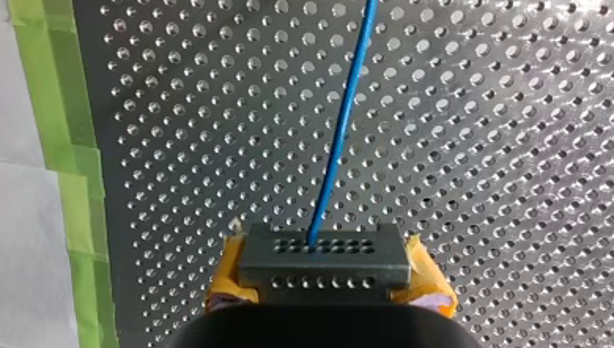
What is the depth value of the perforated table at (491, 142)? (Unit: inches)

Around 13.8 in.

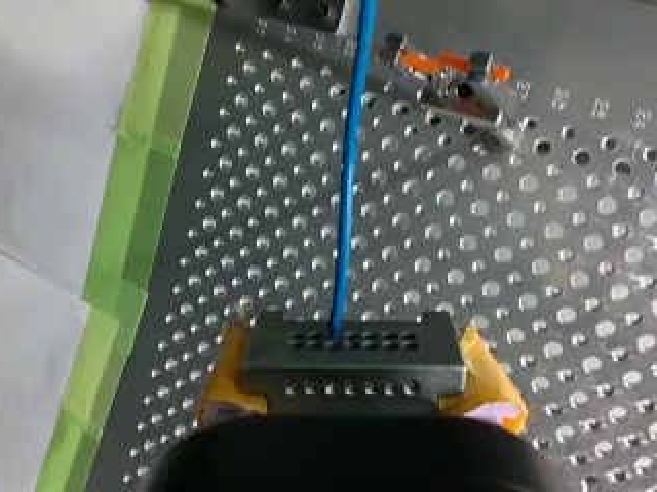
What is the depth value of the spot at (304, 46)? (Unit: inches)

Around 14.5 in.

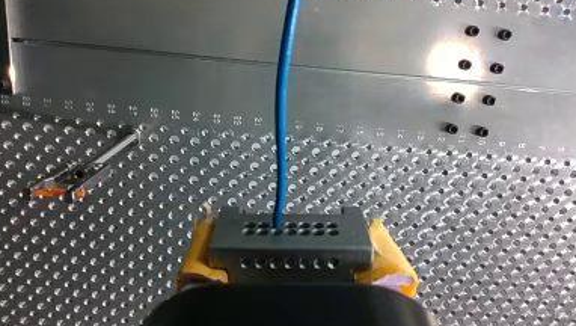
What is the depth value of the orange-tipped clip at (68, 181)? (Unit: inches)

Around 12.0 in.

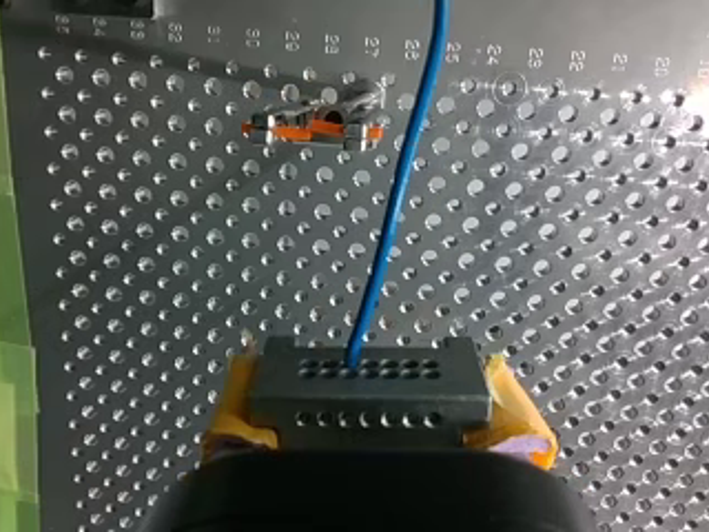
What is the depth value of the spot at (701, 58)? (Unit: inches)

Around 12.6 in.

